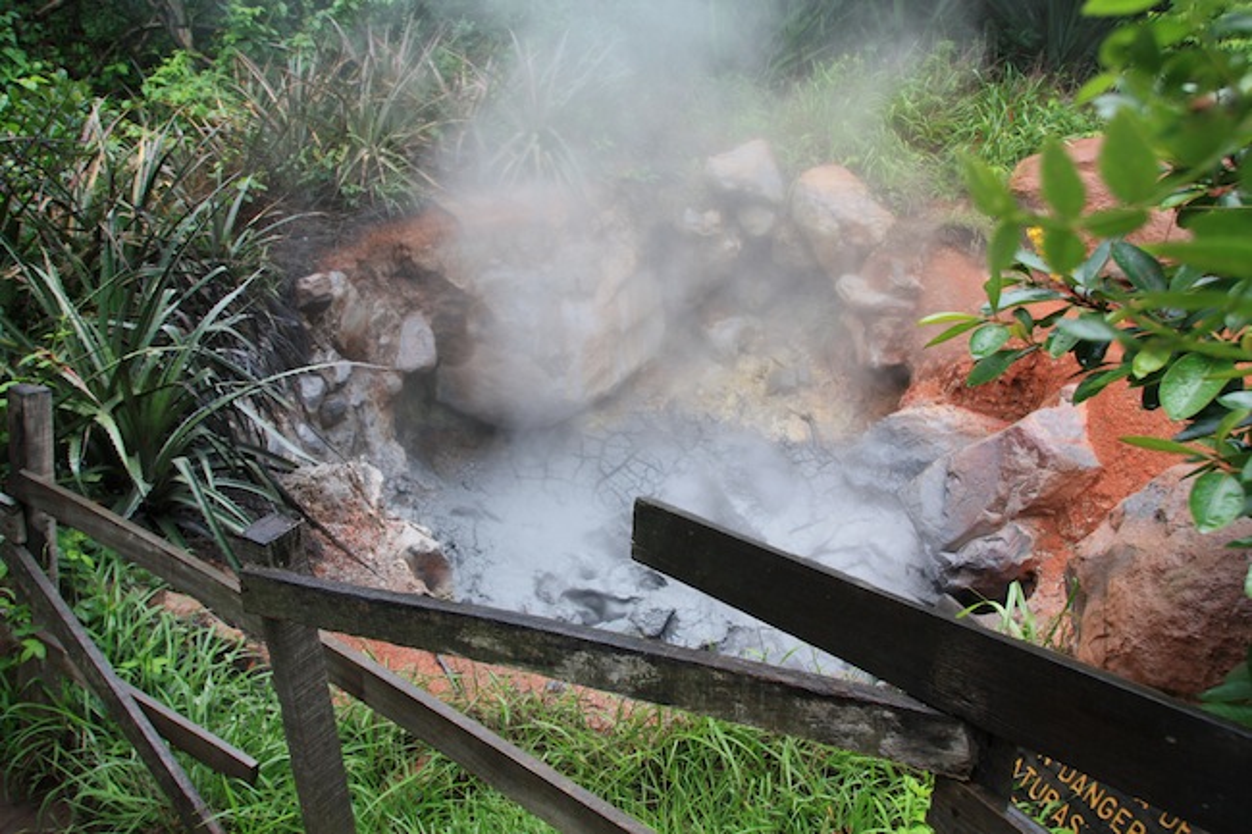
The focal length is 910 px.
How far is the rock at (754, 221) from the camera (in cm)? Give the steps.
Opposite edges: (736, 219), (778, 219)
Physical span ≈ 28.6 cm
Apparent span = 778 - 736 = 42 px
Depth = focal length · physical span / apparent span = 910 · 28.6 / 42 = 619.7 cm
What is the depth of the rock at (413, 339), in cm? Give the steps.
Opposite edges: (414, 312), (414, 373)
Physical span ≈ 35.7 cm
Apparent span = 373 - 312 = 61 px
Depth = focal length · physical span / apparent span = 910 · 35.7 / 61 = 532.6 cm
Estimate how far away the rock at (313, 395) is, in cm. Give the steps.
Opposite edges: (311, 373), (311, 412)
Physical span ≈ 19.7 cm
Apparent span = 412 - 373 = 39 px
Depth = focal length · physical span / apparent span = 910 · 19.7 / 39 = 459.7 cm
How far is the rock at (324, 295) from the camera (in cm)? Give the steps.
Opposite edges: (294, 291), (347, 291)
Physical span ≈ 27.5 cm
Apparent span = 347 - 294 = 53 px
Depth = focal length · physical span / apparent span = 910 · 27.5 / 53 = 472.2 cm
